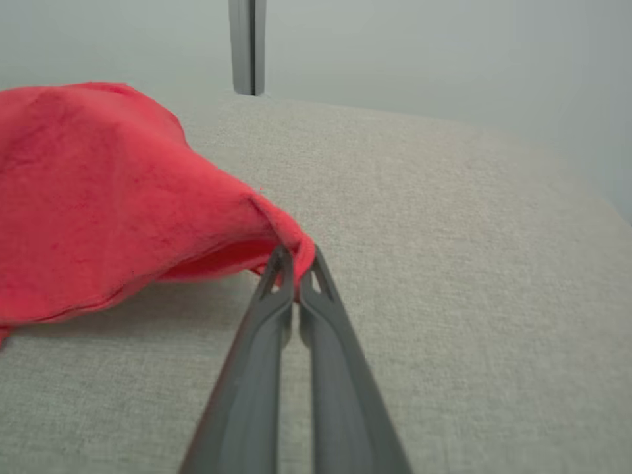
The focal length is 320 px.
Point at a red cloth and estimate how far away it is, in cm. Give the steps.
Position in the image: (57, 205)
Endpoints: (47, 87), (98, 308)
Apparent size = sqrt((98 - 47)**2 + (308 - 87)**2) = 227 px
Physical size ~ 9.0 cm
Distance from the camera = focal length * physical size / apparent size = 320 * 9.0 / 227 = 12.7 cm
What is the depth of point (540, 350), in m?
0.17
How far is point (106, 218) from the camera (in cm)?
12.8
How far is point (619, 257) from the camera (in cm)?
22.8
